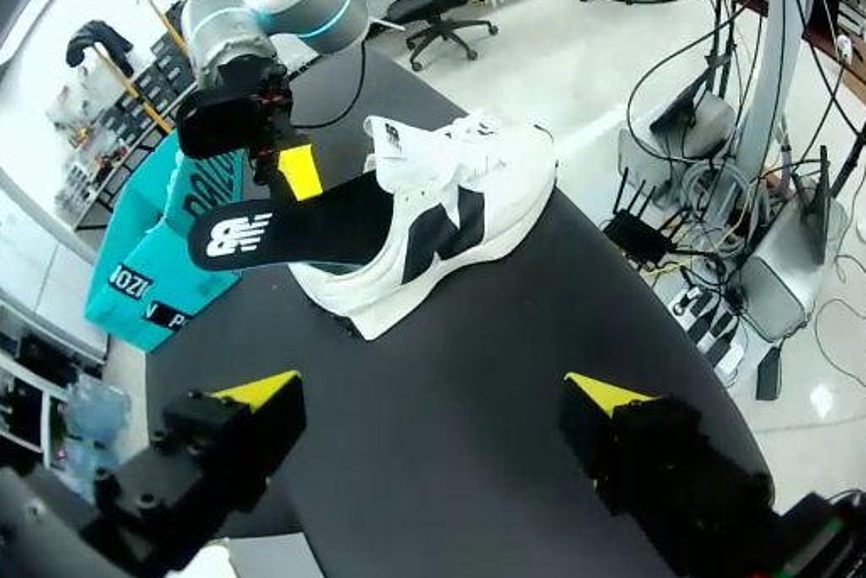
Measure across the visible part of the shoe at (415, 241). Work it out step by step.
Physical span ~ 24.4 cm
Edges: (365, 338), (479, 118)
Apparent span = sqrt((479 - 365)**2 + (338 - 118)**2) = 248 px
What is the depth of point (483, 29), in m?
2.21
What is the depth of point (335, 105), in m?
0.66
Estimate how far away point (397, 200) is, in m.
0.28
